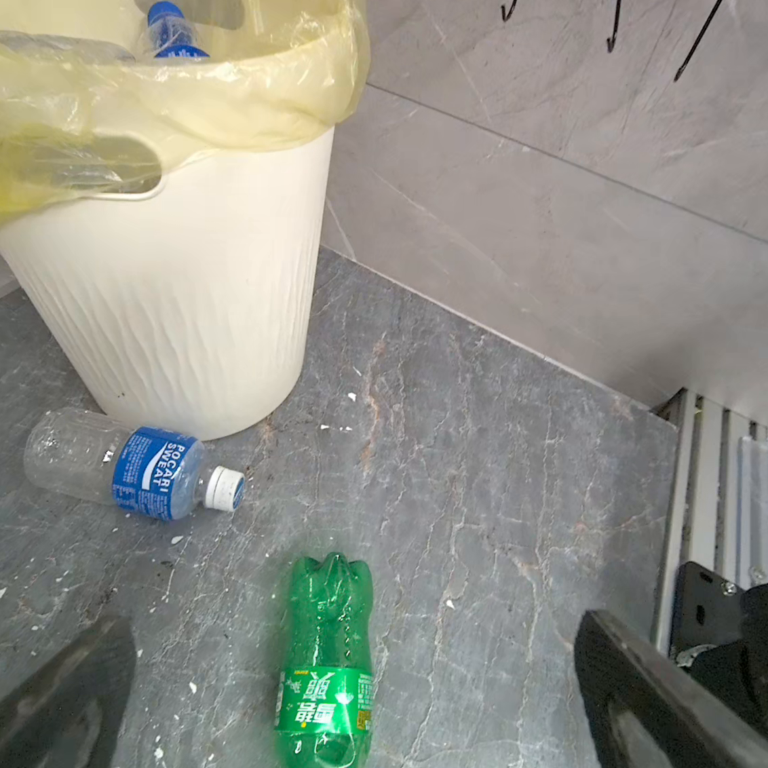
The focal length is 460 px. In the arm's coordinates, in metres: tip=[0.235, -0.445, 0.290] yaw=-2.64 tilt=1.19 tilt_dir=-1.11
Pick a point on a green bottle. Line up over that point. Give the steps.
Green bottle: at (324, 703)
Going straight down, the gripper lands at: (316, 756)
Offset right in the picture ≈ 0.004 m
Offset up in the picture ≈ 0.023 m
Picture right, in the arm's axes = (cos(yaw), sin(yaw)) = (cos(-2.64), sin(-2.64)) = (-0.877, -0.481)
Picture up, in the arm's axes = (-sin(yaw), cos(yaw)) = (0.481, -0.877)
Move = offset right × picture right + offset up × picture up = 0.004 × (-0.877, -0.481) + 0.023 × (0.481, -0.877) = (0.008, -0.022) m
Goal = tip + move = (0.235, -0.445) + (0.008, -0.022) = (0.243, -0.467) m
Length of the move = √(0.008² + (-0.022)²) = 0.023 m
Lined up before moving (within 0.02 m)? 0.023 ≥ 0.02, so no
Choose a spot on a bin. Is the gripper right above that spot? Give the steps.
Bin: at (185, 296)
Going straight down, the gripper lands at: (316, 756)
Offset right in the picture ≈ -0.096 m
Offset up in the picture ≈ 0.208 m
Picture right, in the arm's axes = (cos(yaw), sin(yaw)) = (cos(-2.64), sin(-2.64)) = (-0.877, -0.481)
Picture up, in the arm's axes = (-sin(yaw), cos(yaw)) = (0.481, -0.877)
Move = offset right × picture right + offset up × picture up = -0.096 × (-0.877, -0.481) + 0.208 × (0.481, -0.877) = (0.184, -0.136) m
Goal = tip + move = (0.235, -0.445) + (0.184, -0.136) = (0.419, -0.581) m
Length of the move = √(0.184² + (-0.136)²) = 0.229 m
Lined up (within 0.02 m)? 0.229 ≥ 0.02, so no
